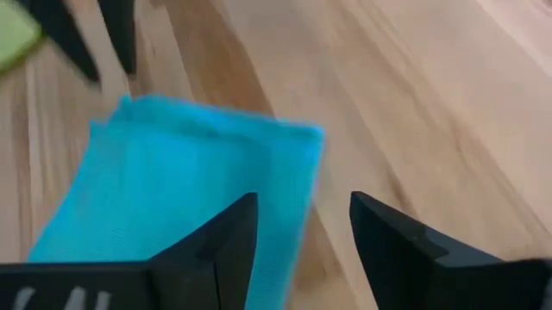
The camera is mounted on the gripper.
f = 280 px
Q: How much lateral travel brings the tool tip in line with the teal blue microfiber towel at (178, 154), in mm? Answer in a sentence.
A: The left/right displacement of the teal blue microfiber towel at (178, 154) relative to the tool tip is 72 millimetres to the left.
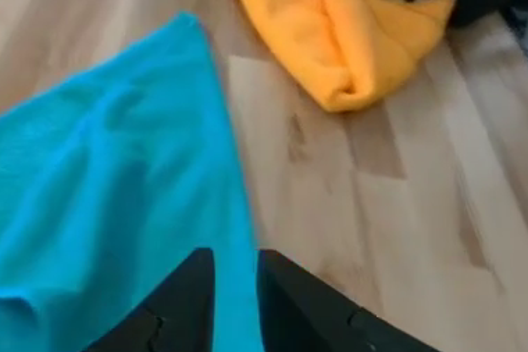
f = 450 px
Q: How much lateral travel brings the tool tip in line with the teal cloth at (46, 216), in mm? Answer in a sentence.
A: The left/right displacement of the teal cloth at (46, 216) relative to the tool tip is 94 millimetres to the left.
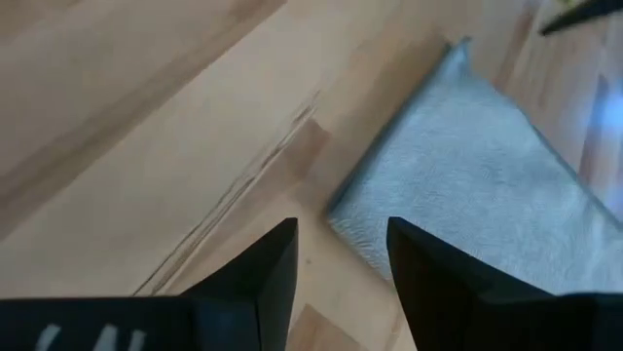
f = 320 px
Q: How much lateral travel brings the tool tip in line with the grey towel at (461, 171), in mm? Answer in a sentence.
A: The left/right displacement of the grey towel at (461, 171) relative to the tool tip is 71 millimetres to the right.
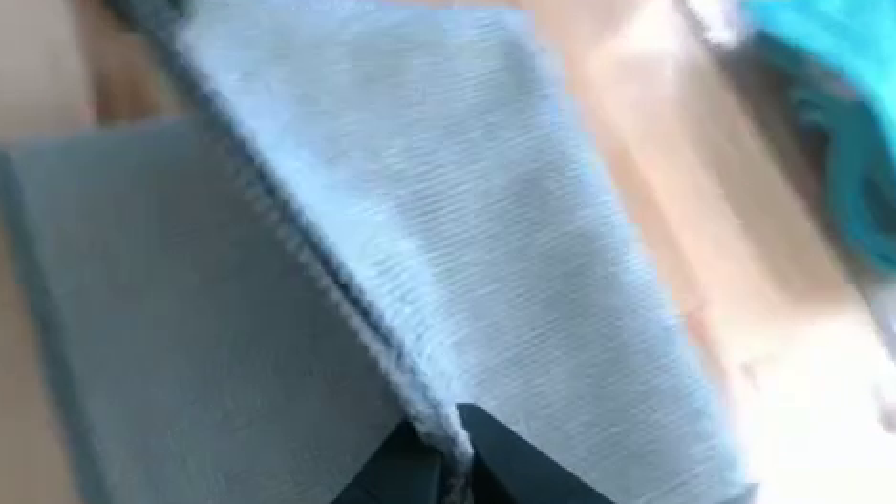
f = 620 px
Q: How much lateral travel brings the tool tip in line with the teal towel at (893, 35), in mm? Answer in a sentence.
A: The left/right displacement of the teal towel at (893, 35) relative to the tool tip is 205 millimetres to the right.
